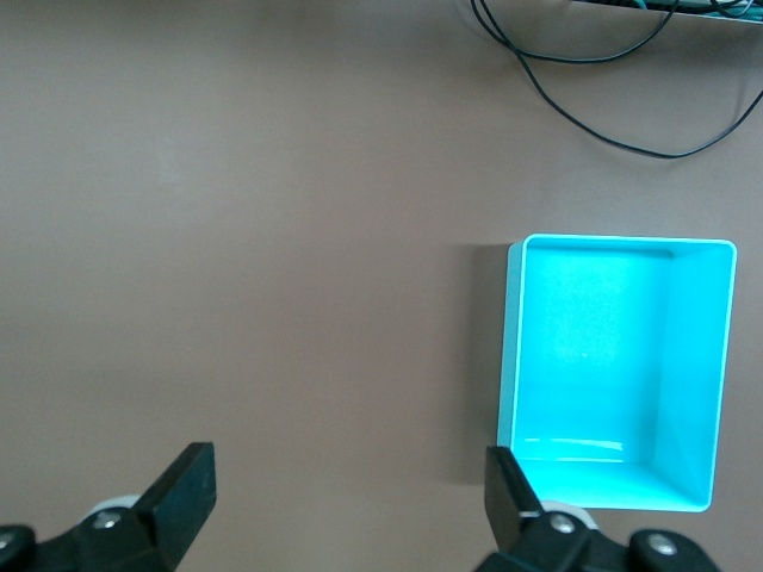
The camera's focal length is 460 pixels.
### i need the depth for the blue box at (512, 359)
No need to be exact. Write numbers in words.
Fifty-six centimetres.

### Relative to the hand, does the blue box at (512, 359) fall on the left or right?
Right.

